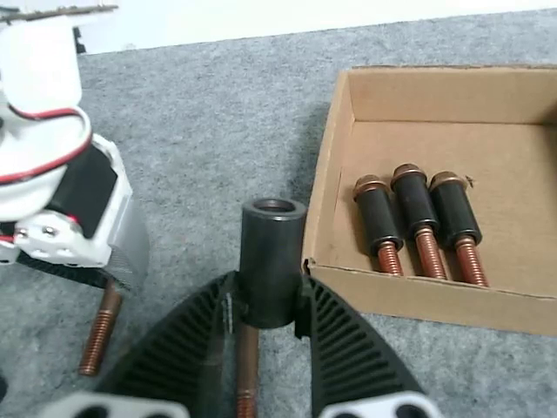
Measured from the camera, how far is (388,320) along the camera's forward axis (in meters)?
0.183

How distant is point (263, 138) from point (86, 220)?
0.161m

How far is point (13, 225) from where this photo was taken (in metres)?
0.133

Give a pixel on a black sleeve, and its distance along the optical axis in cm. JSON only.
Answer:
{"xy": [273, 252], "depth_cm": 11.5}

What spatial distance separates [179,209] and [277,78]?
155mm

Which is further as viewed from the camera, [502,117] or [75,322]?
[502,117]

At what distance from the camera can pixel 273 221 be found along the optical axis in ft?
0.368

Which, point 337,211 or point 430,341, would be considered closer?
point 430,341

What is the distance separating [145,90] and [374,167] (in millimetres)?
221

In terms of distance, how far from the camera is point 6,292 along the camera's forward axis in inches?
8.62

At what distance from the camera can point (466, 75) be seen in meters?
0.243

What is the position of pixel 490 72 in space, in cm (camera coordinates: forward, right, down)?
(24.0, 12.3, -8.3)

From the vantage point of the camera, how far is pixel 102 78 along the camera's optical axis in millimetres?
372

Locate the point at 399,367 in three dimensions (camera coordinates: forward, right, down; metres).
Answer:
(0.086, 0.024, 0.035)

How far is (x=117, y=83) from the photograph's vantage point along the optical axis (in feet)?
1.192

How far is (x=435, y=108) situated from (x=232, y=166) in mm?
142

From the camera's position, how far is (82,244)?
0.142 m

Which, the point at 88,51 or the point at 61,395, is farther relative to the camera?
the point at 88,51
